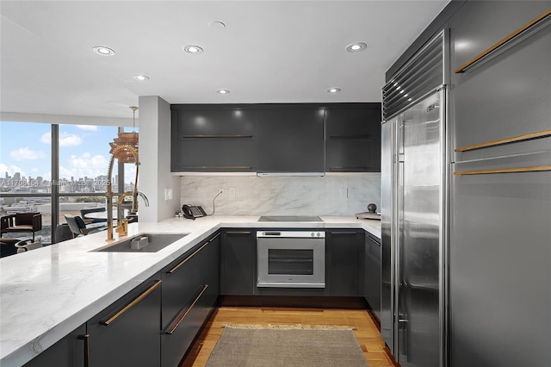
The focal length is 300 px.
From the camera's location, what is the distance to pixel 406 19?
65.8 inches

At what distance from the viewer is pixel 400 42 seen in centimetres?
194

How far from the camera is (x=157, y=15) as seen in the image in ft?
5.38

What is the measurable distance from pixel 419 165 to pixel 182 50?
1743mm

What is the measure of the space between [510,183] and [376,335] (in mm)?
2095

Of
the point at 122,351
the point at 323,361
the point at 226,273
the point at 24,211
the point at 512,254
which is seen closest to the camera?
the point at 512,254

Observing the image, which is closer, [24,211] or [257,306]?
[257,306]

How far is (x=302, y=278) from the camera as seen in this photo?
3.14 m

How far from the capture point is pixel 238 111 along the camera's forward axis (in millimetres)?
3463

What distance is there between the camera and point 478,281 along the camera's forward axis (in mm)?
1227

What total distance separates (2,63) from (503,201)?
3897 mm

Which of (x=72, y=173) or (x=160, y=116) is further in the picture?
(x=72, y=173)

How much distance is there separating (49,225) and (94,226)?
1307 mm

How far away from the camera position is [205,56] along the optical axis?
7.12 ft

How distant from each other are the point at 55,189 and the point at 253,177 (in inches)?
154

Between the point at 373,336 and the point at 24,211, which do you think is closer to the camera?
the point at 373,336

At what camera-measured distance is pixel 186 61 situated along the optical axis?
2264mm

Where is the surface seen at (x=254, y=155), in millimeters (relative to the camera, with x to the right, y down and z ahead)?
(-247, -327, 3457)

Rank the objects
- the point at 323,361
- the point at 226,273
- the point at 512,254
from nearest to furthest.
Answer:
the point at 512,254 < the point at 323,361 < the point at 226,273

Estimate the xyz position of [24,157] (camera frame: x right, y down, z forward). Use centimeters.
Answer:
(-436, -46, 513)

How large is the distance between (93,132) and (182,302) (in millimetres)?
4631

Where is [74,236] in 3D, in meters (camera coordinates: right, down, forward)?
(-2.68, 0.71, 3.94)

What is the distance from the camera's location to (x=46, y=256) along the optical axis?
1642 mm
